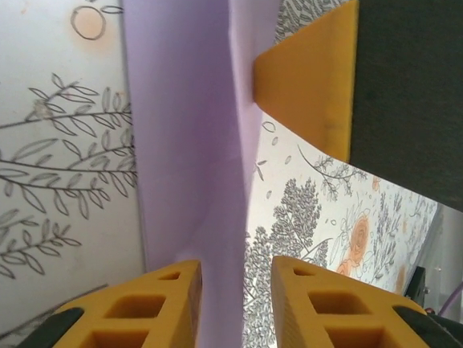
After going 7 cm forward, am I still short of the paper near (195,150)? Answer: no
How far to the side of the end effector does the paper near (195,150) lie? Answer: left: 0.5 in
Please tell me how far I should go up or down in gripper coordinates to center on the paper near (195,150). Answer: up: 1.1 in
